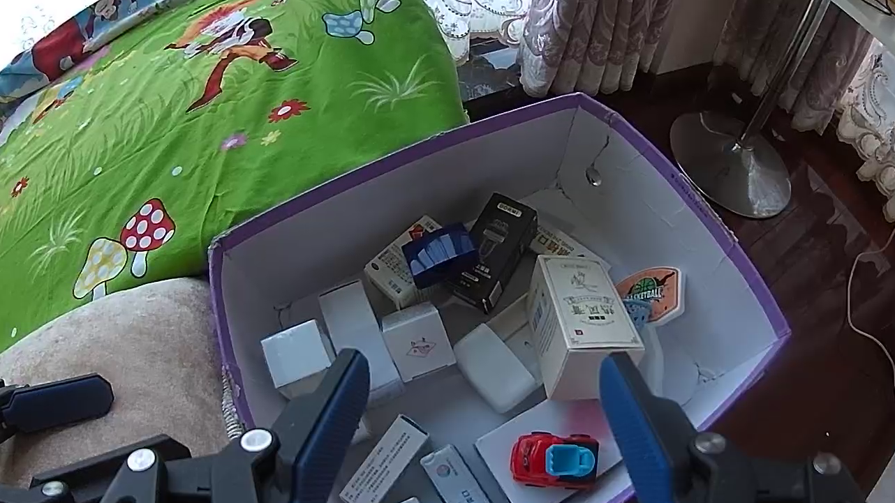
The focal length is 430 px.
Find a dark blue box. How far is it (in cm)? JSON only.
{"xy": [441, 256], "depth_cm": 29.4}
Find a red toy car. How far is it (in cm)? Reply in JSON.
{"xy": [553, 458], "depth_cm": 21.4}
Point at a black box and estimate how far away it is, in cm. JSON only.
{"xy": [500, 249], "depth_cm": 32.1}
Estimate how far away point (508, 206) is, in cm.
33.6
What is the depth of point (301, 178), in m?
0.277
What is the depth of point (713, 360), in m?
0.302
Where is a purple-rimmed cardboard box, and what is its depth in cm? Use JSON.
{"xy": [745, 270], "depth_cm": 24.9}
